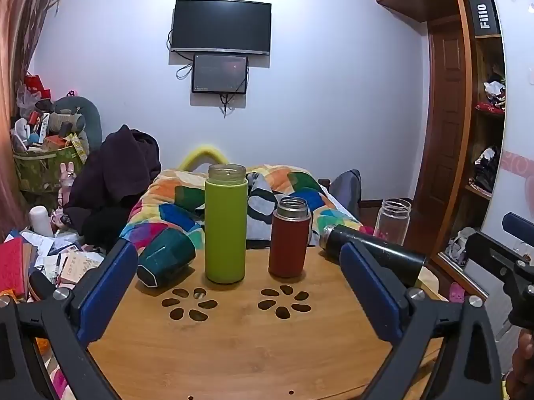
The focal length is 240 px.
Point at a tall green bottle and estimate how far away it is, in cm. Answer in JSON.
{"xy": [227, 183], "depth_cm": 33.3}
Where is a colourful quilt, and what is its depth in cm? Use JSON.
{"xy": [172, 201], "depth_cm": 87.7}
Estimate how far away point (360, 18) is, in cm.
169.9
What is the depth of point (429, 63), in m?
1.780
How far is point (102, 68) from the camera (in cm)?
161.8
